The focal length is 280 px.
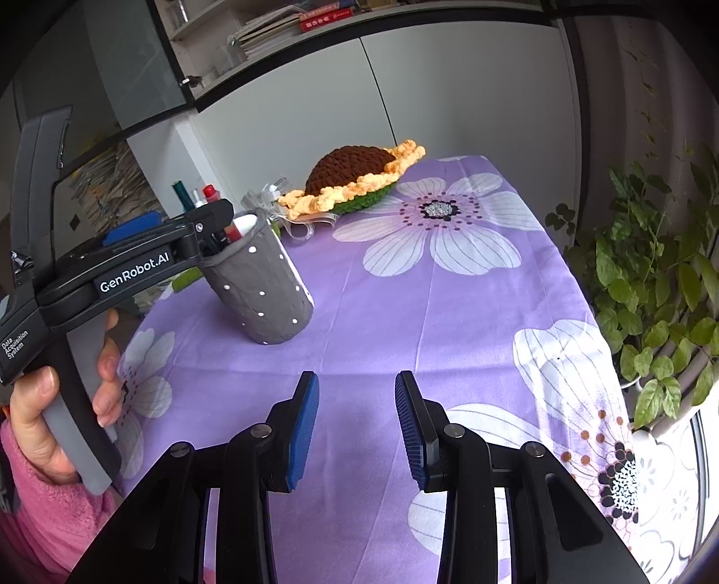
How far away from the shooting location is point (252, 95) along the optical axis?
21.02 inches

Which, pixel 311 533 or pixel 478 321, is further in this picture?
pixel 478 321

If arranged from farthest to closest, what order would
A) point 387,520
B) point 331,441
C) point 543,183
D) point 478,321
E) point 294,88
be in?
point 543,183 → point 294,88 → point 478,321 → point 331,441 → point 387,520

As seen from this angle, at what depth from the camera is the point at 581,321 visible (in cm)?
15.2

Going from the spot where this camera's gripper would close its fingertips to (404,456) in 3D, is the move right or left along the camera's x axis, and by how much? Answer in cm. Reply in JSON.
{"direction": "right", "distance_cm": 2.6}

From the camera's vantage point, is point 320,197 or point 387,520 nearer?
point 387,520

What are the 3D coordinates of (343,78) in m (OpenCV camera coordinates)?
(-0.032, -0.549, 0.500)

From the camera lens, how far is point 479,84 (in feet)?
1.493

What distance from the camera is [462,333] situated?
184 millimetres

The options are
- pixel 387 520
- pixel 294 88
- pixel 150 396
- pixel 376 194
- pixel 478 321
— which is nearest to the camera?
pixel 387 520

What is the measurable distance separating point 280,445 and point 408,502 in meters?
0.091

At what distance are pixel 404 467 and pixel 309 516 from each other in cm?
6.3

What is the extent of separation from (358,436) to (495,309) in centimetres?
13.2

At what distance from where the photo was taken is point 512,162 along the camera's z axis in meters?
0.586

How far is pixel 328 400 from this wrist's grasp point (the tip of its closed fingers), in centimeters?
6.2

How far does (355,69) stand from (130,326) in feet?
7.106

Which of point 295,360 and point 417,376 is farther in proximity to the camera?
point 295,360

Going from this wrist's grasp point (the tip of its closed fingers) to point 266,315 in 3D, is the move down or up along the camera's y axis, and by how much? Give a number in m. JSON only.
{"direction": "up", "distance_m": 0.030}

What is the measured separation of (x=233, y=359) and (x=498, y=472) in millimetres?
236

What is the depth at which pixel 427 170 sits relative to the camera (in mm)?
417

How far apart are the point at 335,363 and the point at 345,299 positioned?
67 mm

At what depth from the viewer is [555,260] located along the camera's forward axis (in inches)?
7.86

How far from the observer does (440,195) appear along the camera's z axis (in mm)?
341

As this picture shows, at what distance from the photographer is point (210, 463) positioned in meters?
0.066

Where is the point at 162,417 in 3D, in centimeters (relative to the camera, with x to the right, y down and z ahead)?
(-19.6, 11.1, 21.2)

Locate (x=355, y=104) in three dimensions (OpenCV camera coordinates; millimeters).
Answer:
(-4, -497, 549)

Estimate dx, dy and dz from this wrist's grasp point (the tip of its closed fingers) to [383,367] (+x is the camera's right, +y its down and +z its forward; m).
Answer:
(0.017, 0.005, 0.057)
